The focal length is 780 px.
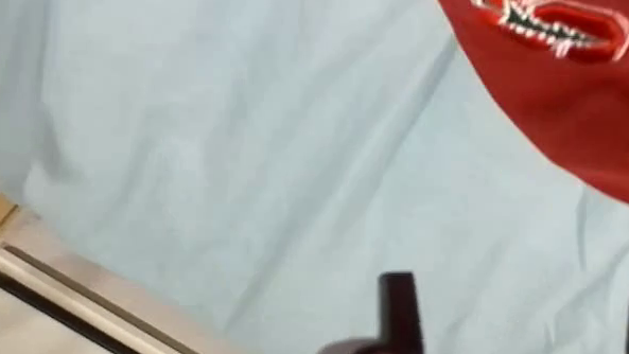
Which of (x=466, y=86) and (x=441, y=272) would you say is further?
(x=441, y=272)

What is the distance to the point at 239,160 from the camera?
22.56 inches

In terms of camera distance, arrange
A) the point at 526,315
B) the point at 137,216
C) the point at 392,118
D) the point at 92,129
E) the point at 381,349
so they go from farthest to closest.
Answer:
1. the point at 137,216
2. the point at 92,129
3. the point at 526,315
4. the point at 392,118
5. the point at 381,349

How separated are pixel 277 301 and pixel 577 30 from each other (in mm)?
524

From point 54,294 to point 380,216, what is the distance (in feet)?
3.132

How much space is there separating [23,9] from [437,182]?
0.293 meters

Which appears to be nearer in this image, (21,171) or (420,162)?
(420,162)

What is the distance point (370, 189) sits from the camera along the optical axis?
521 mm

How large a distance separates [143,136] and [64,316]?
0.857 metres

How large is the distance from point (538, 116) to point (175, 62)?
0.285 metres

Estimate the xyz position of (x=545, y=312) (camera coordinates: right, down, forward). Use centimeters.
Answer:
(16.9, 9.8, 54.9)

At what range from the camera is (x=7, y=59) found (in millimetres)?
597

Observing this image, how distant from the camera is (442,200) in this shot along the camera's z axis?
0.498 meters

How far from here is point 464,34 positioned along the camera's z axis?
0.947ft

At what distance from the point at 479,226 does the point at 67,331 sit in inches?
40.94

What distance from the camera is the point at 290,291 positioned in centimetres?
69.7

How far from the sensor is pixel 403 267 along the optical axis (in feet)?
1.942

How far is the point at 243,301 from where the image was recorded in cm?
77.2

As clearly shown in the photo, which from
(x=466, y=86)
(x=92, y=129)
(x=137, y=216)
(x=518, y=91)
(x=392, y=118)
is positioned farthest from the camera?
(x=137, y=216)

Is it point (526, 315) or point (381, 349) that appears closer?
point (381, 349)

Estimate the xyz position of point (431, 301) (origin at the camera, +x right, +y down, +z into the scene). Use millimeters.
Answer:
(94, 100, 614)

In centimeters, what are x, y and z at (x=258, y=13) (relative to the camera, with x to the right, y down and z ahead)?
(-3.0, -8.9, 44.1)

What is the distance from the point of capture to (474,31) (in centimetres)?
28.2
